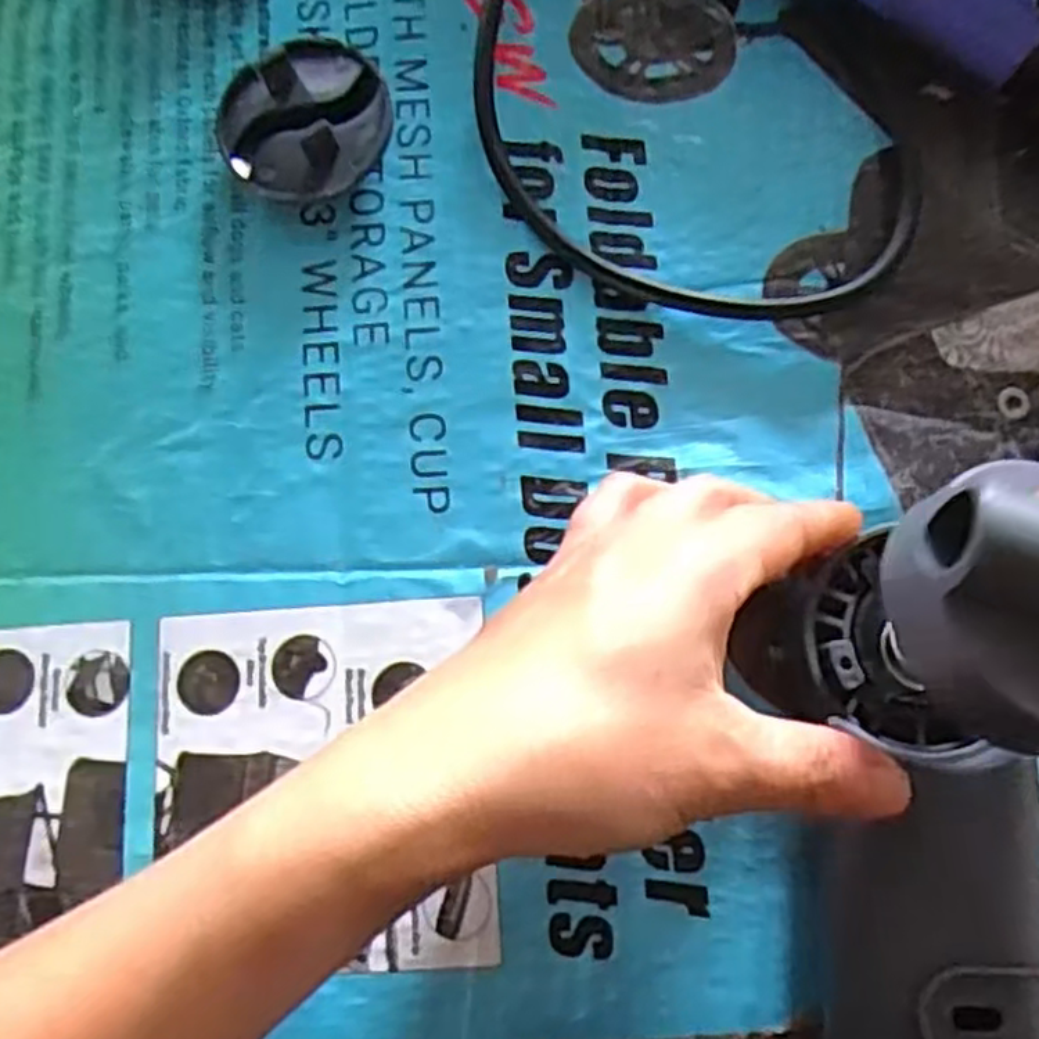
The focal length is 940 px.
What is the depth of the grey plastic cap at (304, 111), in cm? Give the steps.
Opposite edges: (216, 120), (393, 120)
Real size ~ 5.8 cm
Size in pixels = 393 - 216 = 177 px
Distance = focal length * real size / size in pixels = 940 * 5.8 / 177 = 30.8 cm
